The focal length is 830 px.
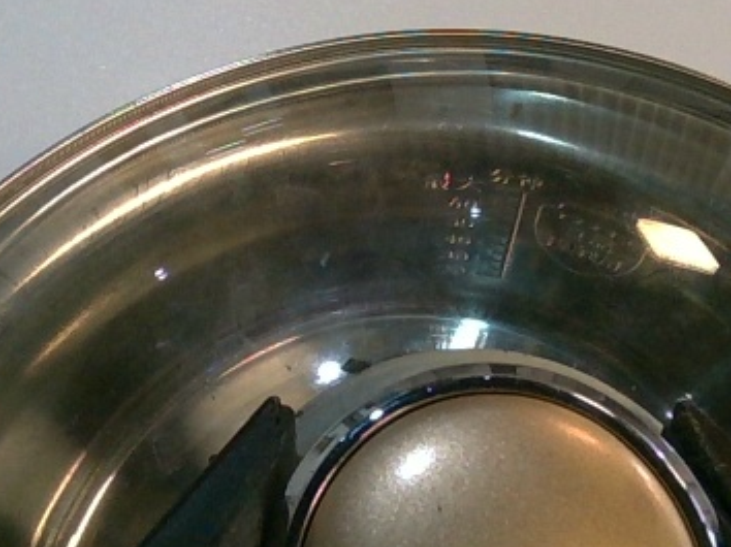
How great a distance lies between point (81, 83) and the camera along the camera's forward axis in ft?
1.23

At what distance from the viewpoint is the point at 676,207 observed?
0.18m

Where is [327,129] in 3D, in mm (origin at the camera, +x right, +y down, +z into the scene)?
(-8, -32, 185)

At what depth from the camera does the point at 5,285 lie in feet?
0.54

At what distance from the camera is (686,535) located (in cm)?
8.0

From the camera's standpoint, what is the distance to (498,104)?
0.607 feet

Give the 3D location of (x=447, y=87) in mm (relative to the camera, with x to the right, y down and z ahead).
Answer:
(19, -42, 185)

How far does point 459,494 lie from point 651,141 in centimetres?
12.5

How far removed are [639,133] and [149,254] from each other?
11.2cm

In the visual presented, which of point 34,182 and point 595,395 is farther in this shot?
point 34,182

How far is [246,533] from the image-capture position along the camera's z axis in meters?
0.08

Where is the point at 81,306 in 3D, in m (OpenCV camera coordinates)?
(-0.060, 0.007, 0.177)

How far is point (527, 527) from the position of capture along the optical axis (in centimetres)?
8.0

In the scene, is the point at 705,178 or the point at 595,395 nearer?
the point at 595,395

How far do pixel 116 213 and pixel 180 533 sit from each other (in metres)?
0.11

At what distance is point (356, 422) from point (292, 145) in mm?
109

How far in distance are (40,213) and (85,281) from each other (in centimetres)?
1.7

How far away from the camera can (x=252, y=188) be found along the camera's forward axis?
0.18 meters

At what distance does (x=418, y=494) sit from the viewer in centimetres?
8.2
